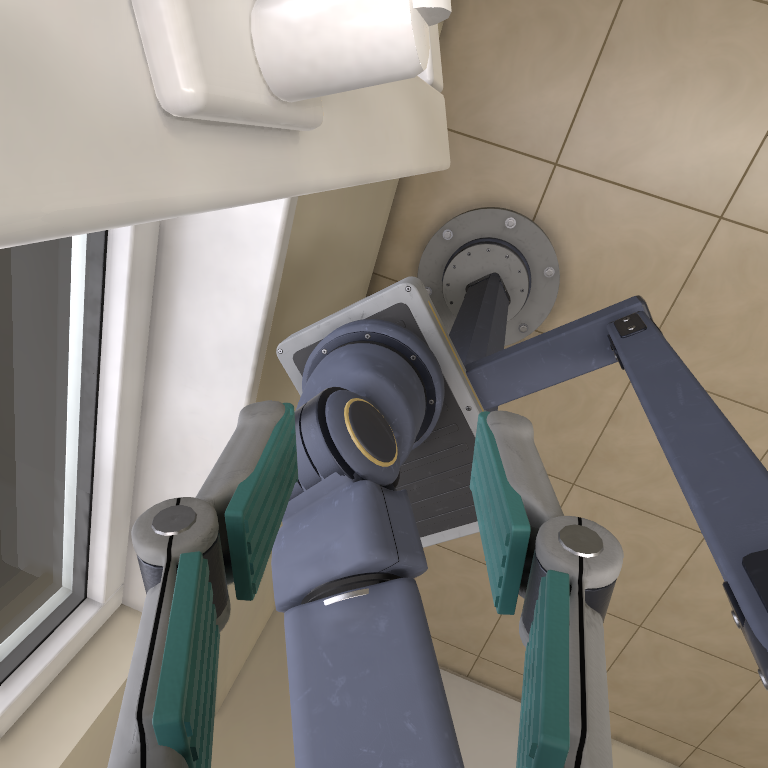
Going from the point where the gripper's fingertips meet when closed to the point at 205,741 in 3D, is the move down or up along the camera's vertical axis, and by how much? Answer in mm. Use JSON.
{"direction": "down", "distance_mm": 31}

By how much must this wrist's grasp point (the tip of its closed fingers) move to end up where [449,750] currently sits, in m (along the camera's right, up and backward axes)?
(0.031, -0.148, -0.118)

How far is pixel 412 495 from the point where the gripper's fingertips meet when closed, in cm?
42.7

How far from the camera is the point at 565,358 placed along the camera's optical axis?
0.485 m

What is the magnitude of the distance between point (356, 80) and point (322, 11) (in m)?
0.014

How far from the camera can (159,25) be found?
0.299 ft

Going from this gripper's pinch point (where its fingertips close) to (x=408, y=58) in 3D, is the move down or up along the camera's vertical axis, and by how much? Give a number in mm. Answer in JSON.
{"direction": "up", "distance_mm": 88}

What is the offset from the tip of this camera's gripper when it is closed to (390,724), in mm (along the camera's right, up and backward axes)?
(3, -142, -126)

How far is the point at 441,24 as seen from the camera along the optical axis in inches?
48.10

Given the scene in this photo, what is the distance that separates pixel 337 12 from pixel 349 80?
12mm

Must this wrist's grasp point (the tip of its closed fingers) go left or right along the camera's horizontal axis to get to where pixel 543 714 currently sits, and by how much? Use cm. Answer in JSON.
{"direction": "right", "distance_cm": 2.1}

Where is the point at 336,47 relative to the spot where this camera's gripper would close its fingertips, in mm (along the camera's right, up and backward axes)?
(-9, 90, 25)

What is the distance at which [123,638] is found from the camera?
0.851 metres

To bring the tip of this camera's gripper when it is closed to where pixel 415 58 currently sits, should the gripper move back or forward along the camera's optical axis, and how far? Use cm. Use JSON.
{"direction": "back", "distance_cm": 2.4}

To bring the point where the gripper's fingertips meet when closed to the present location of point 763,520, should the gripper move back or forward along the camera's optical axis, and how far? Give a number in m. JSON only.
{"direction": "forward", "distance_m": 0.065}

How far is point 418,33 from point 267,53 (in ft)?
0.103

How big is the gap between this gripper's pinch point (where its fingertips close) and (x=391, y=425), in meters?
0.279

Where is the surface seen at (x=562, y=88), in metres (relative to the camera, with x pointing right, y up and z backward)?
(0.405, 0.671, -1.229)

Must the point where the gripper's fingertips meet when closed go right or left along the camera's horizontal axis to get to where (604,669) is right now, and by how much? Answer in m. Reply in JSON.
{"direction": "right", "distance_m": 0.035}

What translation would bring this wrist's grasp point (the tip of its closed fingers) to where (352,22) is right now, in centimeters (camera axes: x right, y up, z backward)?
(-0.6, 9.3, 2.8)
